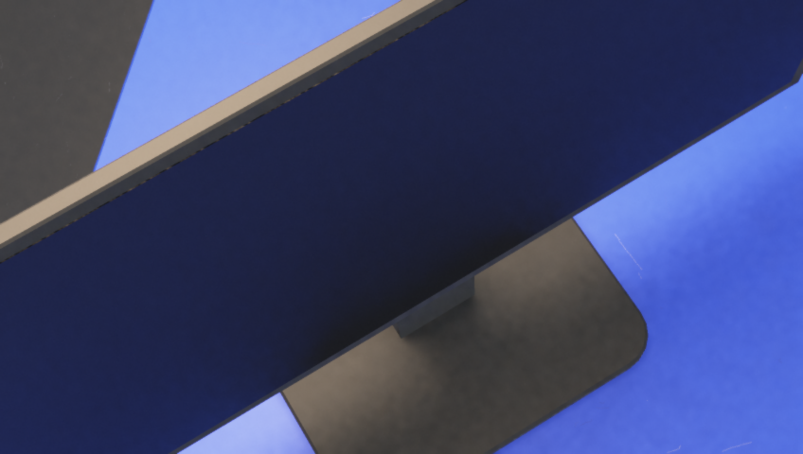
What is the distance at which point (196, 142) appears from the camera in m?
0.406

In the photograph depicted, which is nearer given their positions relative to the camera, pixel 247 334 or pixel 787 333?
pixel 247 334

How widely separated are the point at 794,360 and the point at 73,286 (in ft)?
1.596

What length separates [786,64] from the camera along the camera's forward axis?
69.3 centimetres

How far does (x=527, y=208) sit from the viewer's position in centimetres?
65.6

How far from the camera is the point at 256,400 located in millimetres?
679

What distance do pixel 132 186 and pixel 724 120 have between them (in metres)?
0.423

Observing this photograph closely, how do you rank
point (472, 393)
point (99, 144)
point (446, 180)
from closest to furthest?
point (446, 180) → point (472, 393) → point (99, 144)

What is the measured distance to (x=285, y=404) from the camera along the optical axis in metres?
0.772

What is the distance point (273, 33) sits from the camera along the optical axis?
2.846 feet

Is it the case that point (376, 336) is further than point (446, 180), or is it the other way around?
point (376, 336)

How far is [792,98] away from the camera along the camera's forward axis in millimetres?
823

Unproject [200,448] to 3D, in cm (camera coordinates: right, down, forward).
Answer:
(-12.6, 13.9, 76.5)

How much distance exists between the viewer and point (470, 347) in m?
0.766

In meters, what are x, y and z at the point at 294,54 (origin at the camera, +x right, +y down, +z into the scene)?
(-0.075, -0.122, 0.860)

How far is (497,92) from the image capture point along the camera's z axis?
0.505m

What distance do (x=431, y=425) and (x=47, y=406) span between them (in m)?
0.287

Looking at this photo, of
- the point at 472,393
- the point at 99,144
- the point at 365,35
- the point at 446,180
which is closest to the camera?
the point at 365,35

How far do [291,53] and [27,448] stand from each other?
0.391 m

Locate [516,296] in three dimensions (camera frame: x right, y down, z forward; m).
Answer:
(0.073, 0.044, 0.776)

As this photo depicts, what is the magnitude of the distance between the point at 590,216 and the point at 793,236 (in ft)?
0.427

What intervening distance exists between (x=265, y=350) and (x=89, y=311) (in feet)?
0.525

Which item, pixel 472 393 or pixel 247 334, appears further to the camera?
pixel 472 393
